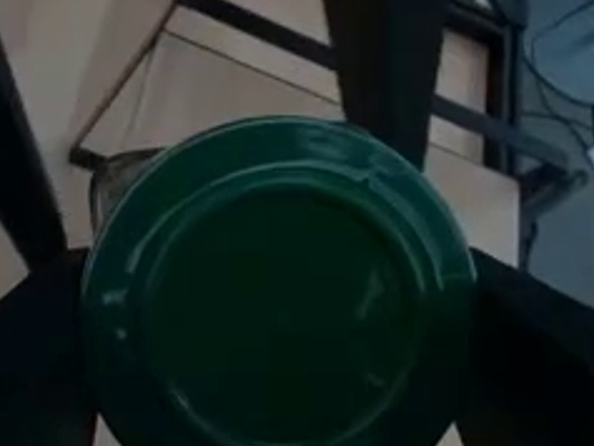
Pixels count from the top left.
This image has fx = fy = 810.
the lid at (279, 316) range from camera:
90 mm
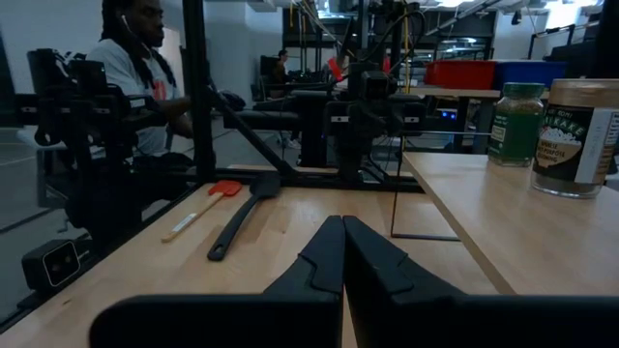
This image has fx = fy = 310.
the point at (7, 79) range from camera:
2943 mm
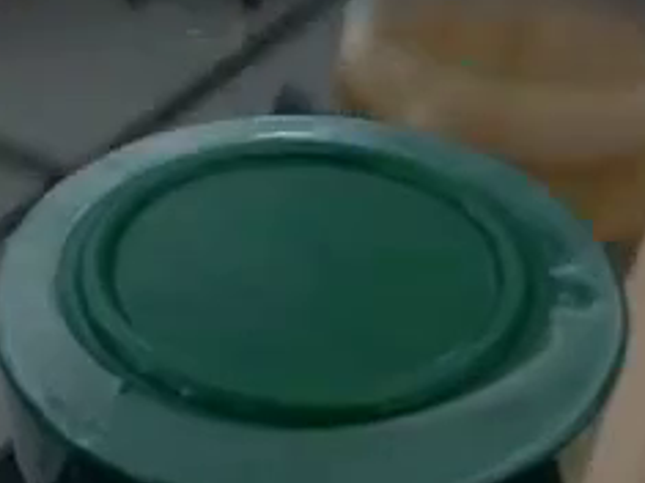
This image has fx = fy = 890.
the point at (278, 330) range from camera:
64 mm
